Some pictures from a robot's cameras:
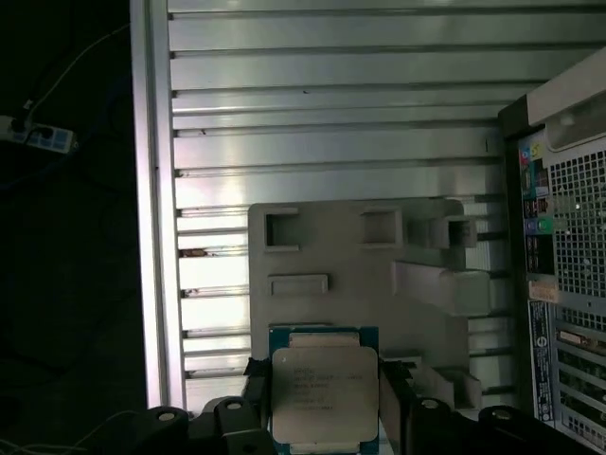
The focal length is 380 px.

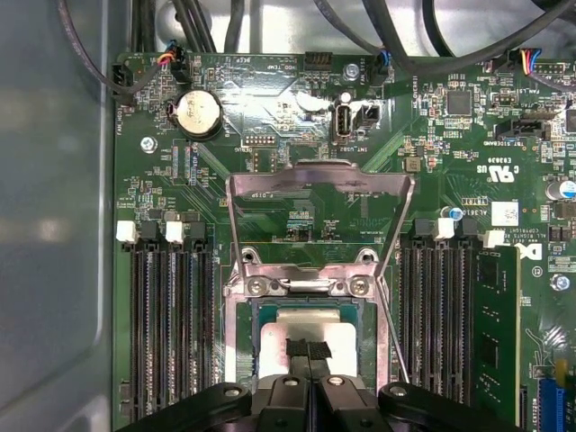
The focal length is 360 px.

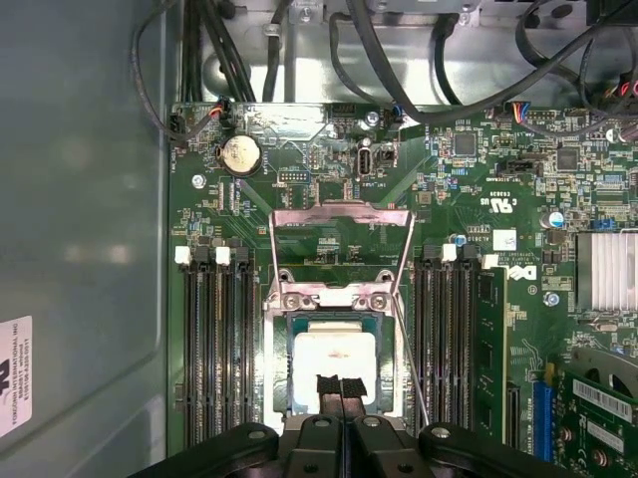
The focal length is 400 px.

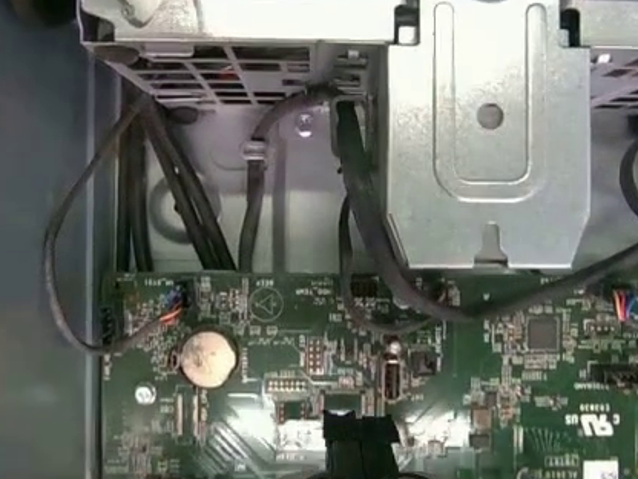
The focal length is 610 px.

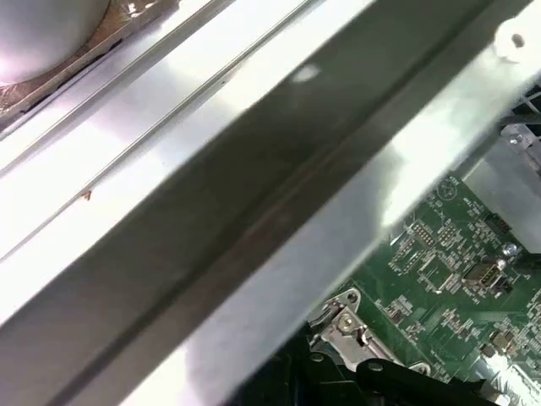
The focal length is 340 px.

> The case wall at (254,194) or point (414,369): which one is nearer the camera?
the case wall at (254,194)
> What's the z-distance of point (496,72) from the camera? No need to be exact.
approx. 0.04m
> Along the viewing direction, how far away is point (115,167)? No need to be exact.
approx. 0.20m
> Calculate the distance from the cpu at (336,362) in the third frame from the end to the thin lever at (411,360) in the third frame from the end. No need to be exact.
approx. 0.04m
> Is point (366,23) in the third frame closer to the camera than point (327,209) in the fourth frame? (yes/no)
yes
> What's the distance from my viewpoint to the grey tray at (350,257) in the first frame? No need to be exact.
approx. 0.37m
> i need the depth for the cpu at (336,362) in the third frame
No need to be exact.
approx. 0.21m
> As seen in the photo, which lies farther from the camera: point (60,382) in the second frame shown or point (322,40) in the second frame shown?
point (322,40) in the second frame shown
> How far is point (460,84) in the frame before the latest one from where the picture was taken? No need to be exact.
approx. 0.14m
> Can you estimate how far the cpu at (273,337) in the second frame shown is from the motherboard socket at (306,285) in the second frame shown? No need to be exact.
approx. 0.03m
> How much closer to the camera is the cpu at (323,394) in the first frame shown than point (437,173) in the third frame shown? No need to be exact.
0.08m
